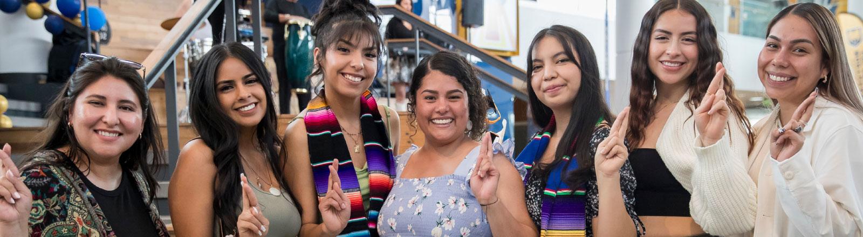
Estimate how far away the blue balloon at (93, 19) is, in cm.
462.5
